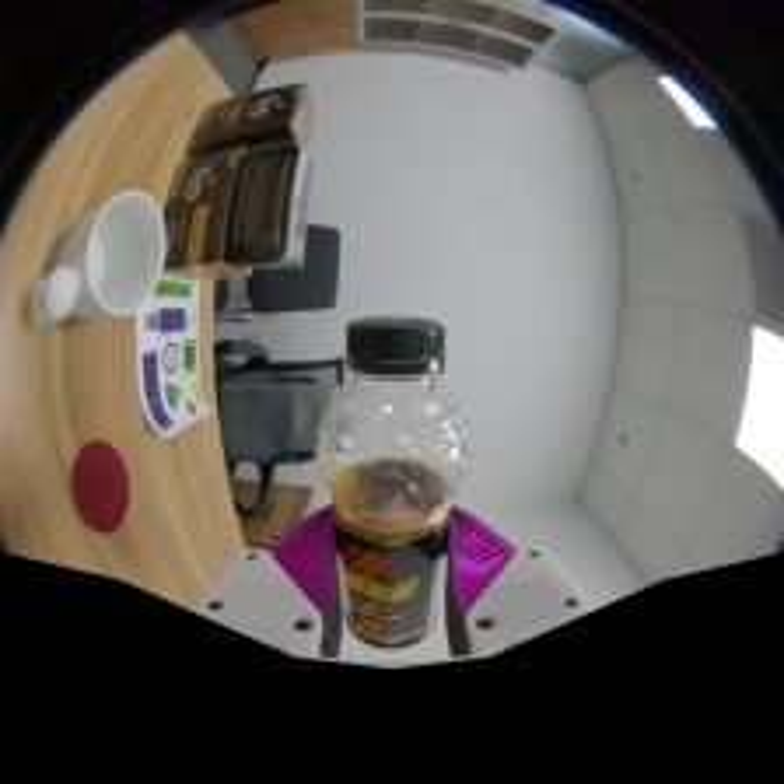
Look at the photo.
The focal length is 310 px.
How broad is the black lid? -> 17 mm
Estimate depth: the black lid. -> 94 mm
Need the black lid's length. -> 31 mm
